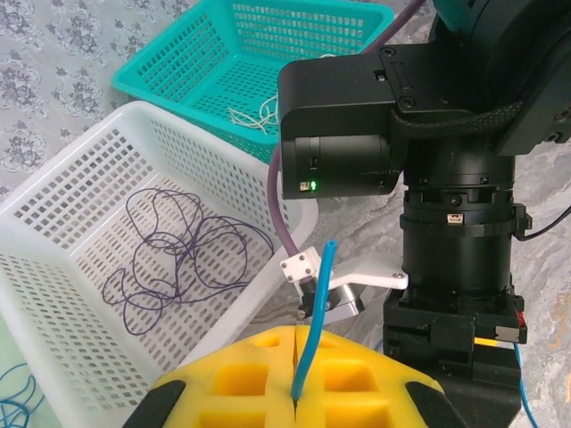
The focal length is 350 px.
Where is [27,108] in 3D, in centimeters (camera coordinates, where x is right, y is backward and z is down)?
(-35.9, -47.4, -14.5)

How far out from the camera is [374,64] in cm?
16.2

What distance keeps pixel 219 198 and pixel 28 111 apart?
0.969 ft

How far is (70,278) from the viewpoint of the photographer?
0.45 meters

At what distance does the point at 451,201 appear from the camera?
0.561 ft

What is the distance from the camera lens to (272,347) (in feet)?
0.26

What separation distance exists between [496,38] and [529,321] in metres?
0.29

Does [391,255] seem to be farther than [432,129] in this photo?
Yes

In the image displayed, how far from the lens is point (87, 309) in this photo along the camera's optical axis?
1.329ft

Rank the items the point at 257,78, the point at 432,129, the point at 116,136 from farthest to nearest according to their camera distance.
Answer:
the point at 257,78 > the point at 116,136 > the point at 432,129

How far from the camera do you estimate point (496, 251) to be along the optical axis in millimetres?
174

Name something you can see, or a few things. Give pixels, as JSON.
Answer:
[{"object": "blue cable", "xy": [317, 303]}]

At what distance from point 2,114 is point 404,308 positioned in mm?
547

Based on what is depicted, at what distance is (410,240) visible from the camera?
0.19 meters

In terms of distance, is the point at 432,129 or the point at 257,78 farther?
the point at 257,78

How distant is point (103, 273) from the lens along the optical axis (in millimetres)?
451

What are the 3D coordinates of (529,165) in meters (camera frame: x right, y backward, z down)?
(0.271, -0.391, -0.056)

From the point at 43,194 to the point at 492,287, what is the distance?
0.49m
